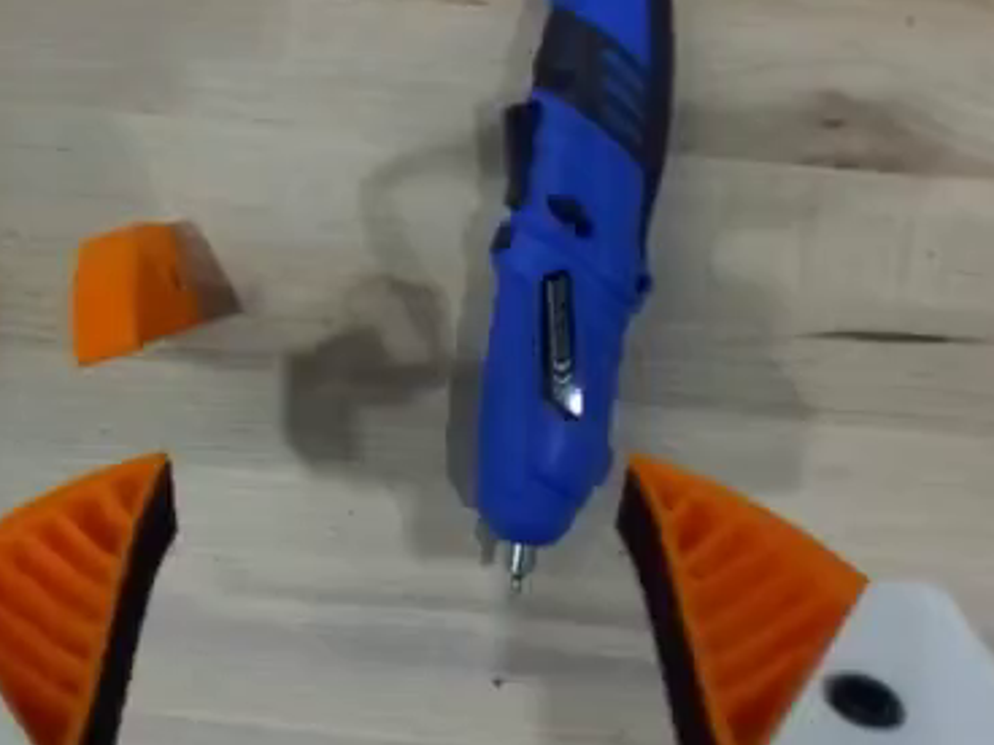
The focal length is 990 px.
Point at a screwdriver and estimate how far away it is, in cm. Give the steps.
Location: (571, 273)
Opposite edges: (489, 254), (648, 271)
Span in pixels = √((648 - 489)² + (271 - 254)²) = 160 px
Actual span ≈ 5.4 cm
Depth = focal length × actual span / span in pixels = 990 × 5.4 / 160 = 33.4 cm
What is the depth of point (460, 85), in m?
0.36
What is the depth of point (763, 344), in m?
0.37
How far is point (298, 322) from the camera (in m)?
0.38
